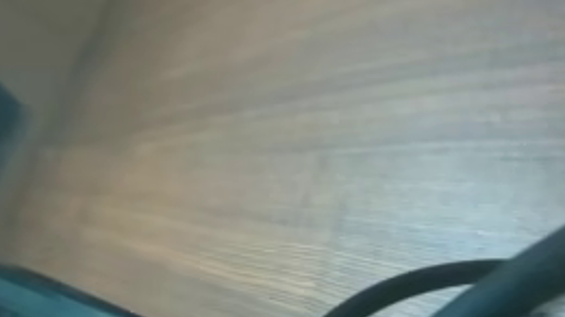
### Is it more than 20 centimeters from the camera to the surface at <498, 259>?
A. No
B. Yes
B. Yes

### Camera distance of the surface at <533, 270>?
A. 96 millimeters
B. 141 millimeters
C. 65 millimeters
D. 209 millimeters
C. 65 millimeters

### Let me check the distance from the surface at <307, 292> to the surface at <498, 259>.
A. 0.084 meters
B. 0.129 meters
B. 0.129 meters

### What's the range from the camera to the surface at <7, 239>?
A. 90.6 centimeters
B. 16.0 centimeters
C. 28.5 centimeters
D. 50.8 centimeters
A. 90.6 centimeters

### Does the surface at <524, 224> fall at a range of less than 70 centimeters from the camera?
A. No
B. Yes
B. Yes

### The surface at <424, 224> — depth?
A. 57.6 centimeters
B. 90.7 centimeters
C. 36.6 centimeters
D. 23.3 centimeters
C. 36.6 centimeters

